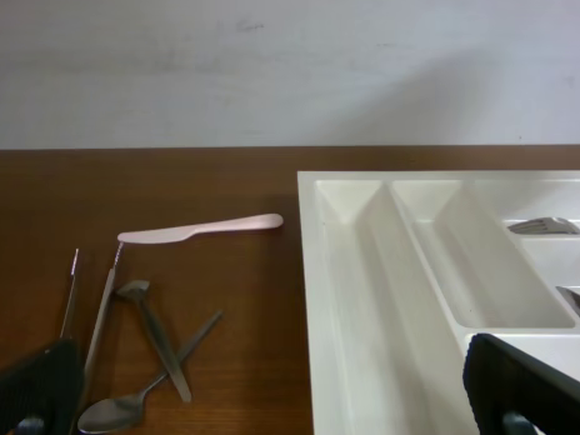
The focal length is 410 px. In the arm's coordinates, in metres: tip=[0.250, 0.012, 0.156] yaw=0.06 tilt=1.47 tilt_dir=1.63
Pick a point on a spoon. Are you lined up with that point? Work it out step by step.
Spoon: at (113, 414)
Going straight down, the gripper lands: below the picture
Error right in the picture ≈ -0.106 m
Error up in the picture ≈ 0.090 m
Picture right, in the arm's axes = (cos(yaw), sin(yaw)) = (cos(0.06), sin(0.06)) = (0.998, 0.060)
Picture up, in the arm's axes = (-sin(yaw), cos(yaw)) = (-0.060, 0.998)
Move = error right × picture right + error up × picture up = -0.106 × (0.998, 0.060) + 0.090 × (-0.060, 0.998) = (-0.111, 0.083) m
New position = tip + move = (0.250, 0.012) + (-0.111, 0.083) = (0.139, 0.095) m
Distance to move = √((-0.111)² + 0.083²) = 0.139 m
Lined up (within 0.02 m)? 0.139 ≥ 0.02, so no
